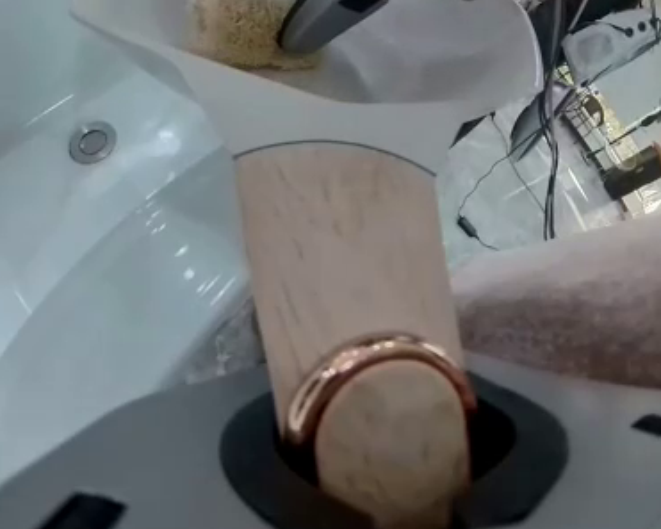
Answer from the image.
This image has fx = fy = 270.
Give the depth of the sponge at 237,20 relative to the camera. Give it in inches. No need to be exact. Digits only.
Answer: 4
is pixel 337,82 further away than 3 in from cam
Return a boolean.
Answer: true
What's the distance to pixel 380,38 from the camera position, in inches? No need to be exact. Digits only.
Answer: 8
how far is it the sponge at 237,20 to pixel 312,40
Give it in inches. No need to be exact. Digits only.
Answer: 2
Guess how far pixel 269,45 is from the lens. Give it in inches. No need to be exact. Digits only.
Answer: 5
How far away from the viewer does pixel 204,0 sit, in inches? No need to be exact. Digits only.
Answer: 4
Give me the depth of pixel 248,18. Give it in inches. No need to be exact. Digits only.
Answer: 4
the depth at pixel 312,40, in inches? No need to be exact. Digits only.
Answer: 5
